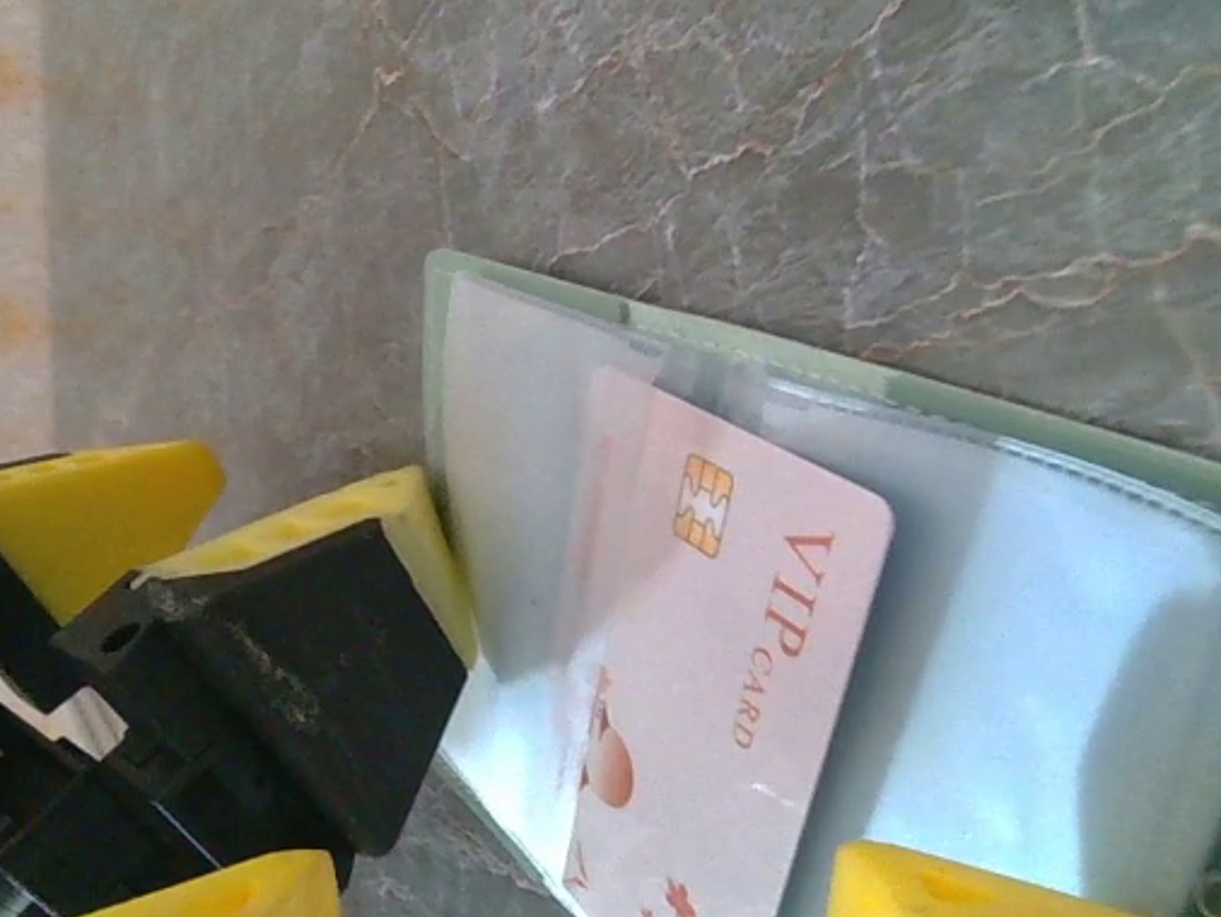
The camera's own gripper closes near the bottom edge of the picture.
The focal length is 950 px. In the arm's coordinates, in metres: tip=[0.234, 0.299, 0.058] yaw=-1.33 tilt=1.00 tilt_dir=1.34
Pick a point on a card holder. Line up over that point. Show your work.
Card holder: pixel (811, 363)
Where the gripper would land: (838, 805)
Error right in the picture ≈ -0.006 m
Error up in the picture ≈ 0.055 m
Picture right, in the arm's axes = (cos(yaw), sin(yaw)) = (cos(-1.33), sin(-1.33)) = (0.238, -0.971)
Picture up, in the arm's axes = (-sin(yaw), cos(yaw)) = (0.971, 0.238)
Move = error right × picture right + error up × picture up = -0.006 × (0.238, -0.971) + 0.055 × (0.971, 0.238) = (0.052, 0.019) m
Target = tip + move = (0.234, 0.299) + (0.052, 0.019) = (0.286, 0.318) m
Length of the move = √(0.052² + 0.019²) = 0.055 m
Lined up before the move (within 0.02 m)? 0.055 ≥ 0.02, so no
